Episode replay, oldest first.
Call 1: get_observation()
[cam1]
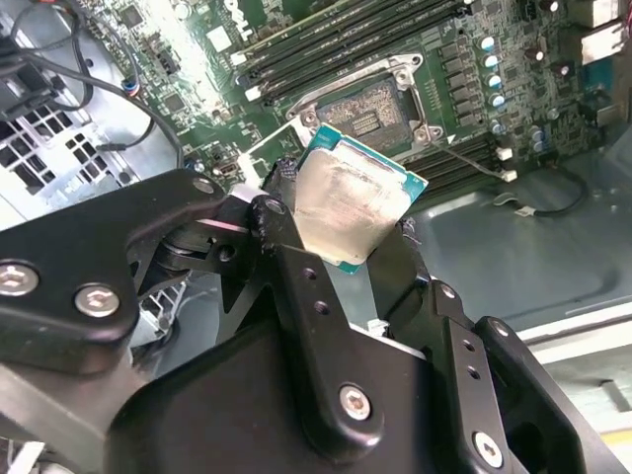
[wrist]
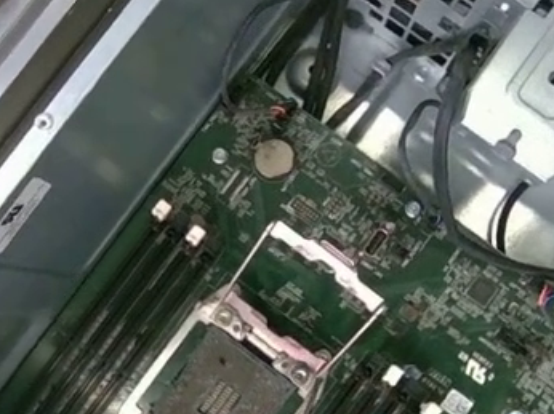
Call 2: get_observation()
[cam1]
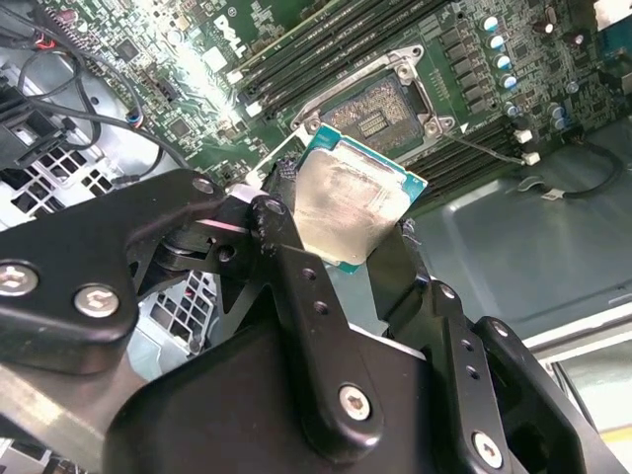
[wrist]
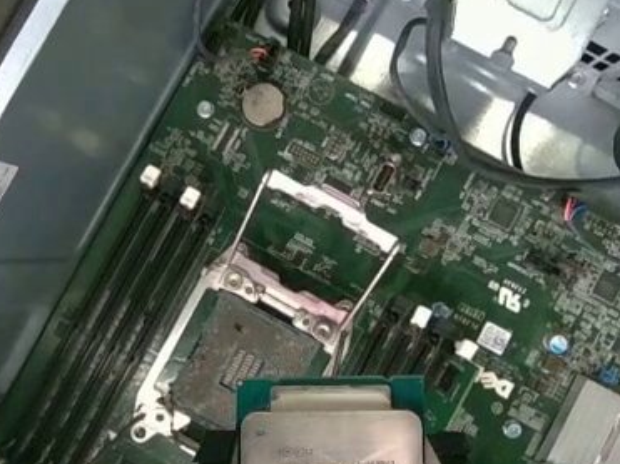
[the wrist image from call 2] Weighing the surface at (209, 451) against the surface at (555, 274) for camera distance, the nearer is the surface at (209, 451).
